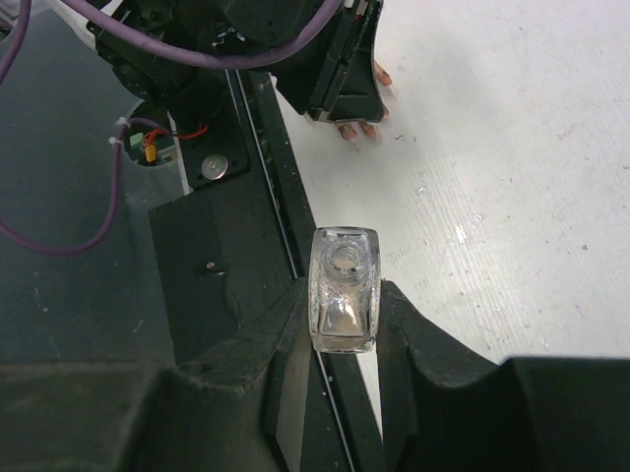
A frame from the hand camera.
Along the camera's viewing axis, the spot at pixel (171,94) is 416 millimeters out.
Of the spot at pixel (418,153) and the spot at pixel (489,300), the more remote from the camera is the spot at pixel (418,153).
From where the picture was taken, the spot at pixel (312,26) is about 223 millimeters away.
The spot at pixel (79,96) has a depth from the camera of 555 millimeters.
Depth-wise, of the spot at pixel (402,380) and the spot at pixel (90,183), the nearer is the spot at pixel (402,380).
